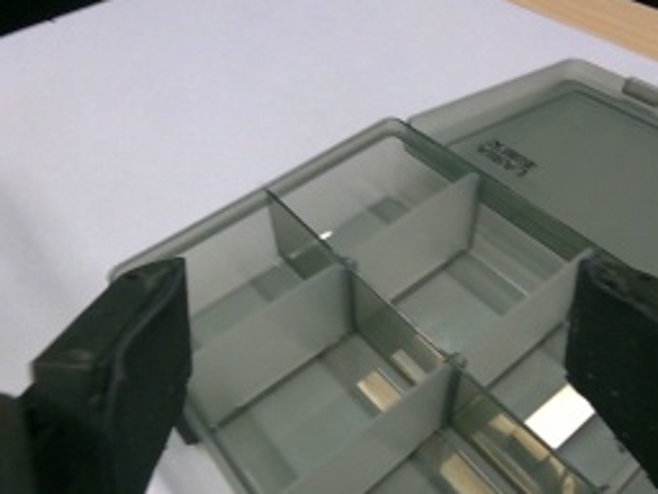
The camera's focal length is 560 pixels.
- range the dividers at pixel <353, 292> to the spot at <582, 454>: 8.9 cm
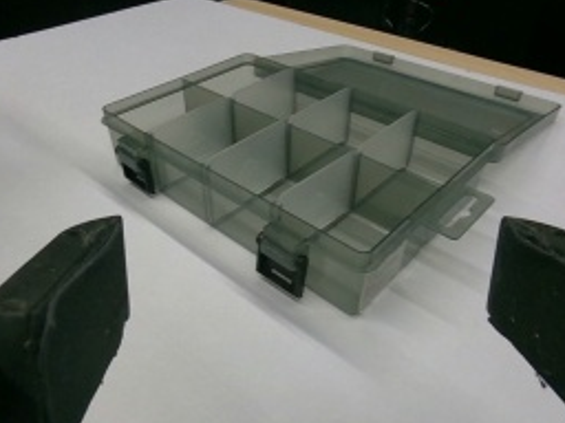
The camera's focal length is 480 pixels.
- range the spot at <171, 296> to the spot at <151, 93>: 15.2 cm
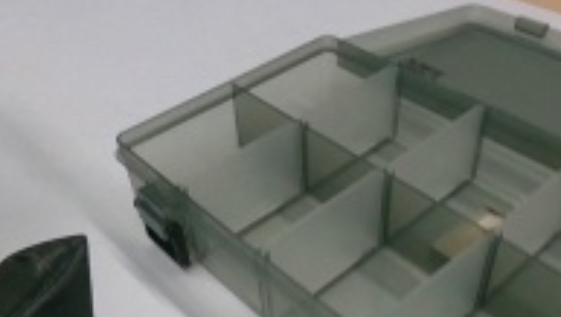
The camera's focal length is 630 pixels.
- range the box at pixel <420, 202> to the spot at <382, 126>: 8.8 cm
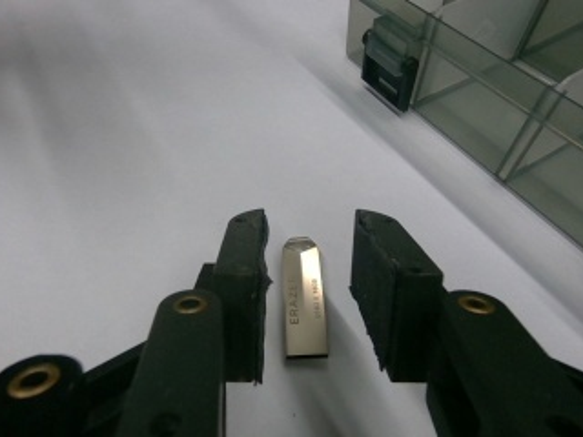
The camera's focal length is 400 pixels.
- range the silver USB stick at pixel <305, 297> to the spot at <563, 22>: 16.2 cm
